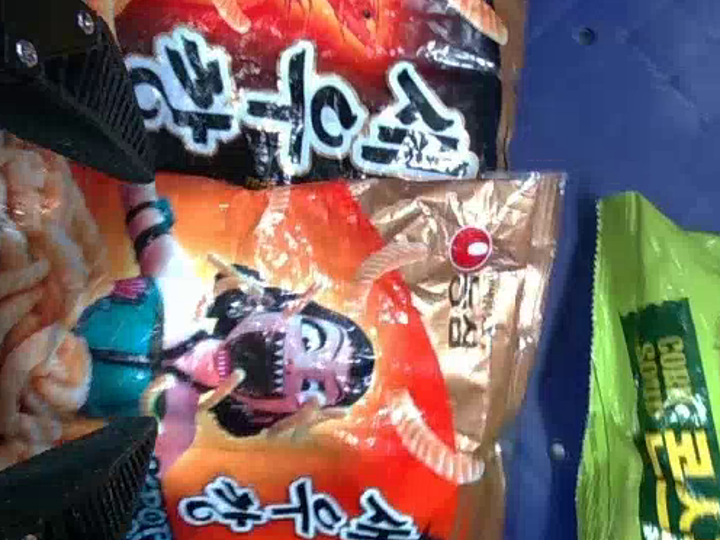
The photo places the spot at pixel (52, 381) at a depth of 0.196 metres.
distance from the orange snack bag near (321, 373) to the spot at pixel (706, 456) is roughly 0.136 metres
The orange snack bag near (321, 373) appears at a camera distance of 0.195 metres.
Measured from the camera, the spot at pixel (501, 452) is 0.218 metres away.
